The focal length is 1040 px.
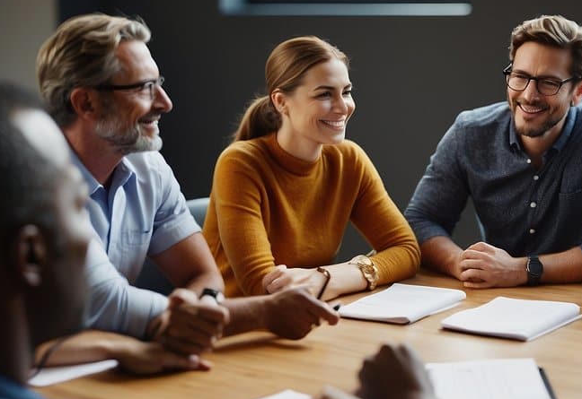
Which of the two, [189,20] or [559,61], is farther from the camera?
[189,20]

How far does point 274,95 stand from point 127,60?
0.56 m

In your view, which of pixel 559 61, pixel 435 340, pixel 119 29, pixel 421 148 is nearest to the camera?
pixel 435 340

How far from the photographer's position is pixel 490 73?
4.10 meters

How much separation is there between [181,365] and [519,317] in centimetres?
74

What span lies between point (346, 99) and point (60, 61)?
0.80 m

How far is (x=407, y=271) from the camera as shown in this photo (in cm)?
264

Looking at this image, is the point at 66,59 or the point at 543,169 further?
the point at 543,169

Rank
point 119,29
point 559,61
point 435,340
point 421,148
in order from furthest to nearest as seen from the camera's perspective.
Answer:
point 421,148, point 559,61, point 119,29, point 435,340

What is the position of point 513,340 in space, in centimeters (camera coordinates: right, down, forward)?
(43, 27, 198)

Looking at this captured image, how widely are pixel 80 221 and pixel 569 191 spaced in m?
2.15

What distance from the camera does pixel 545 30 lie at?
2839 mm

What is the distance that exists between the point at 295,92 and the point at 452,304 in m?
0.78

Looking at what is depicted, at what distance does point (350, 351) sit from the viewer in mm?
1905

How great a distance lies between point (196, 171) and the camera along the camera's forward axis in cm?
503

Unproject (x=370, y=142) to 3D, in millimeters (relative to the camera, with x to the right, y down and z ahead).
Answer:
(344, -248, 4485)

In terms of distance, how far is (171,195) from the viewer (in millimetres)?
2526

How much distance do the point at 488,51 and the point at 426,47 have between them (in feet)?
0.94

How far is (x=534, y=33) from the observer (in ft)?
9.37

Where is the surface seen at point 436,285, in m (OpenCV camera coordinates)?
(0.36, 0.21, 2.55)

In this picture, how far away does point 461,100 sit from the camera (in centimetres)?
420

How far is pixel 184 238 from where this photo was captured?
8.24 feet

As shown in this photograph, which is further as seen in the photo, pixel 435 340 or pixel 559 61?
pixel 559 61
